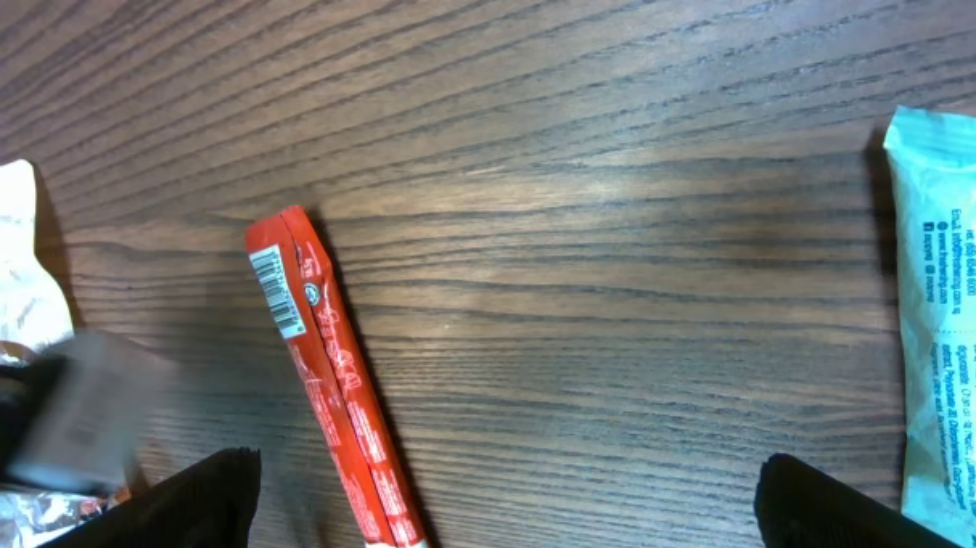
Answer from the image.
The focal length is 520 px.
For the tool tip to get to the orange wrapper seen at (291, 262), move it 0.074 m left, 0.005 m up and 0.091 m forward.
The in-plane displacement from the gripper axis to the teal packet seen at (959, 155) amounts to 0.088 m right and 0.053 m up.
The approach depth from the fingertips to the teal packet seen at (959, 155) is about 0.032 m.
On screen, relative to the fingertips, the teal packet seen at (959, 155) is higher.
